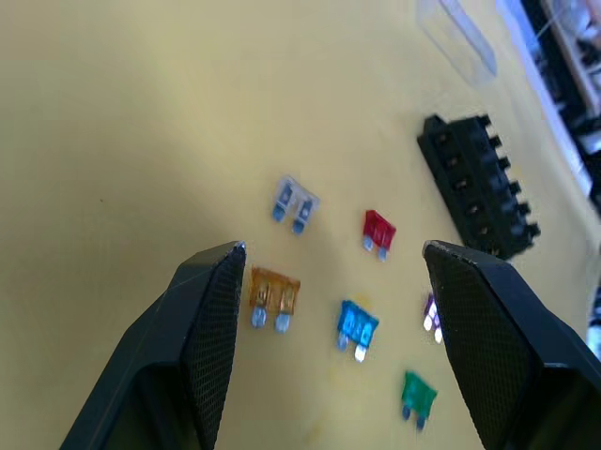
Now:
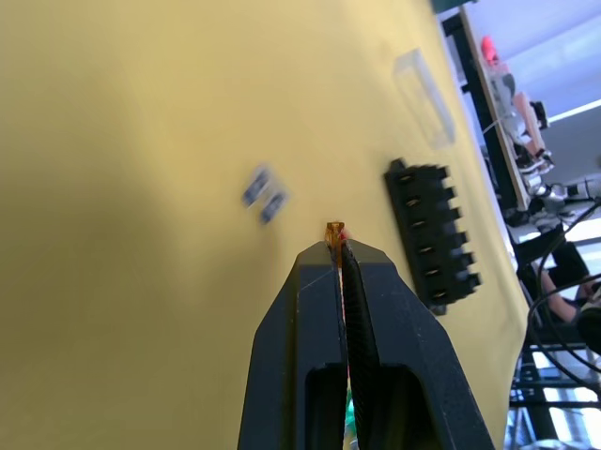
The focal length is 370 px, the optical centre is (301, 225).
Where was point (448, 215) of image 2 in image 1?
[494, 168]
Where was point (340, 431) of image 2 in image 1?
on the gripper
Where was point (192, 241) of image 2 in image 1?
hidden
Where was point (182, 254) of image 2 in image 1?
hidden
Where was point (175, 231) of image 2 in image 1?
hidden
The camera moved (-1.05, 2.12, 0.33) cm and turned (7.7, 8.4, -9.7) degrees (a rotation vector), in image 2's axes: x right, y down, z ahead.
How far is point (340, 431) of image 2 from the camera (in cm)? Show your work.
Match in image 1: it moves with the camera, so can't triangulate
Depth by eye: about 6.3 cm
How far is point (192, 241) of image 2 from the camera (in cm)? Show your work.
Match in image 1: hidden, so can't triangulate
Depth by eye: about 11.5 cm
